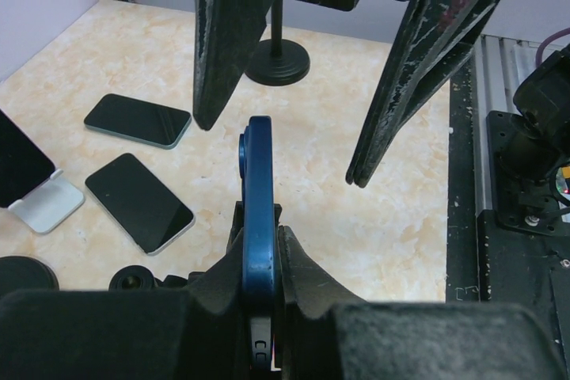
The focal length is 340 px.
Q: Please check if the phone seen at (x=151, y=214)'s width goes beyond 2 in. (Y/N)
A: Y
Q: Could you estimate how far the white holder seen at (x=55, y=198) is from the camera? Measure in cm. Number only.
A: 42
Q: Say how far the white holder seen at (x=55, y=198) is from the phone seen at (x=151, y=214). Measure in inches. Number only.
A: 5
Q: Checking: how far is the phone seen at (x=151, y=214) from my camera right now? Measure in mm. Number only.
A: 405
